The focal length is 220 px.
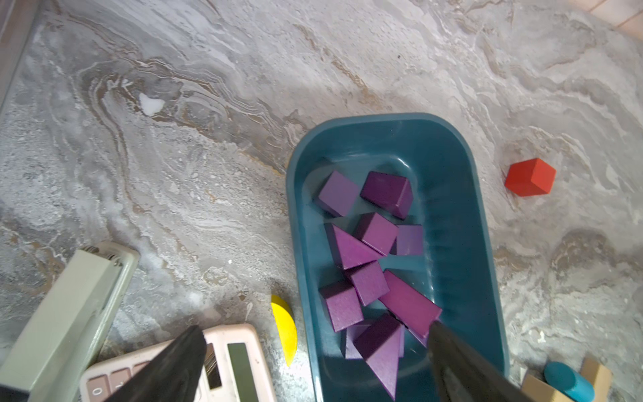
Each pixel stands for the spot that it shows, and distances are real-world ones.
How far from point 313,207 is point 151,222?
0.146 m

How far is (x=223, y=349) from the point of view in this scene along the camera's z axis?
17.6 centimetres

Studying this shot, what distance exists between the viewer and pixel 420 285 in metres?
0.244

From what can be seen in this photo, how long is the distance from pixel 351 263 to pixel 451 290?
0.113 m

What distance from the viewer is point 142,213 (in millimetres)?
198

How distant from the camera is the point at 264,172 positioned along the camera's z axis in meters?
0.222

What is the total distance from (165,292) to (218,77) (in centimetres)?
19.3

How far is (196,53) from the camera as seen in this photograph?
217 millimetres

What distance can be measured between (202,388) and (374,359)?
13.7cm

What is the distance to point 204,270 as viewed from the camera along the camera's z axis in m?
0.204

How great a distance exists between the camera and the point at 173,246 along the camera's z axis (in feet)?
0.659

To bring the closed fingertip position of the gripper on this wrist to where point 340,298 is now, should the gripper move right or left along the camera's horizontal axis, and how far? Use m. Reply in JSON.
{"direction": "right", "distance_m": 0.021}

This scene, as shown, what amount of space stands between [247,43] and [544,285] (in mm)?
430

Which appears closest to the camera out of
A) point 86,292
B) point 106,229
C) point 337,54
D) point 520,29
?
point 86,292

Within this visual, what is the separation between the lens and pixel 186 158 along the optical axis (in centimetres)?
20.9

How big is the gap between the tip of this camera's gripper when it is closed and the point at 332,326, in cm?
11.0

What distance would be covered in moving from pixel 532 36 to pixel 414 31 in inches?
7.08

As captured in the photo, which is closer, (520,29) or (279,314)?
(279,314)

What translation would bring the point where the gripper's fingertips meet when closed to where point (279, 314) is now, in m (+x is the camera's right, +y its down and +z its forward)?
(-0.031, 0.036, 0.096)

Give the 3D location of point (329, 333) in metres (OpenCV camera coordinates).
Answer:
(0.013, 0.118, 0.221)

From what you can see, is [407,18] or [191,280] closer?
[191,280]

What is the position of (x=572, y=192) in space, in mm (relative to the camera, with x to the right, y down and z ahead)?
(339, -16, 297)

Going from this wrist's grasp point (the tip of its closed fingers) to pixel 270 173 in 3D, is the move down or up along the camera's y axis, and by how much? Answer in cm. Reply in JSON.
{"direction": "up", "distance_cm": 8.0}

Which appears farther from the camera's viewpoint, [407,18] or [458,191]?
[407,18]

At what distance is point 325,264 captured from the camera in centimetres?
22.6

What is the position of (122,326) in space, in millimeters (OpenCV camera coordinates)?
(-163, 95, 189)

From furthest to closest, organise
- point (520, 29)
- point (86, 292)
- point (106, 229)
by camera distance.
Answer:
point (520, 29) > point (106, 229) > point (86, 292)
